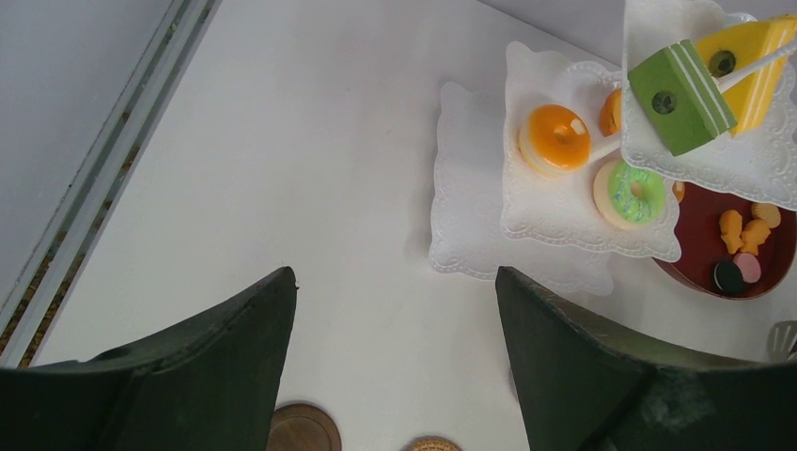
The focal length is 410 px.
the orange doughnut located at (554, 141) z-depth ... 35.9 cm
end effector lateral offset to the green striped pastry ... Right: 17.9 cm
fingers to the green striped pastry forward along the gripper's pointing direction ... 13.0 cm
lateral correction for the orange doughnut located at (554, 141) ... Right: 14.0 cm
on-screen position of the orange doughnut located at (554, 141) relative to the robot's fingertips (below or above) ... Above
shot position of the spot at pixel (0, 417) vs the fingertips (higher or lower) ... Lower
